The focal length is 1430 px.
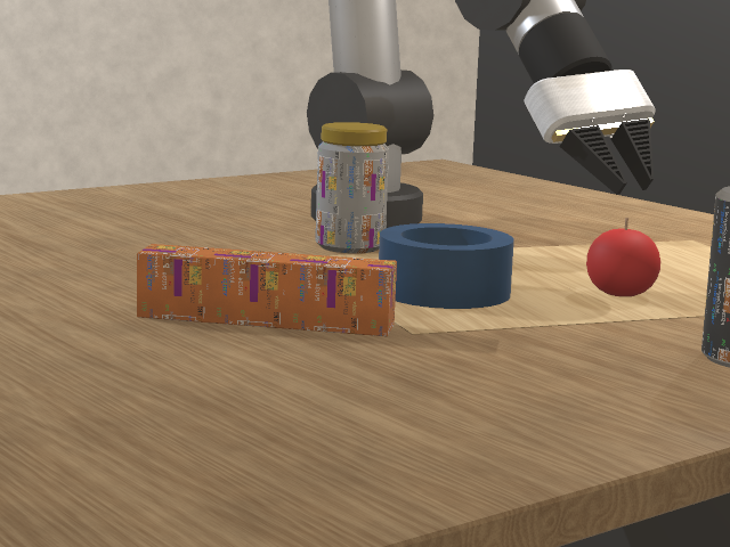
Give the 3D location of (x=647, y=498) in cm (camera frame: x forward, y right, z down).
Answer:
(80.4, 15.8, 12.6)

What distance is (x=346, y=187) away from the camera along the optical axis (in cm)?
131.9

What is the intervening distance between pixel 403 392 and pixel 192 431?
15.5 cm

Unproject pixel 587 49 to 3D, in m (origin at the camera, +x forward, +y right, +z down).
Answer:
(1.292, 0.200, -0.201)

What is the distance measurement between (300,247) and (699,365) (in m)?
0.462

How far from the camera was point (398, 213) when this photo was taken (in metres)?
1.454

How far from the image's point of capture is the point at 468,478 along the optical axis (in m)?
0.781

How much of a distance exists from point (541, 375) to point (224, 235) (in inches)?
20.06

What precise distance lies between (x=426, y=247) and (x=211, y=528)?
478 mm

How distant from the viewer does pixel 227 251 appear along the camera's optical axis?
42.93 inches

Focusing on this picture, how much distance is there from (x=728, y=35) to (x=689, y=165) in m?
0.161

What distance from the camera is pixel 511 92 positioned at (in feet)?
6.382

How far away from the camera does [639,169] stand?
50.01 inches

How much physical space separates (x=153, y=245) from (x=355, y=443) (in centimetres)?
33.7

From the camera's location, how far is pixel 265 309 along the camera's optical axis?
42.03 inches

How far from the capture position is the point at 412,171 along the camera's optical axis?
184.9cm

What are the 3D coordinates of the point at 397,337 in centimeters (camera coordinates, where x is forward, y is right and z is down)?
(105.6, 2.4, 4.7)

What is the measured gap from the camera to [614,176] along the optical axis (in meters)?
1.250
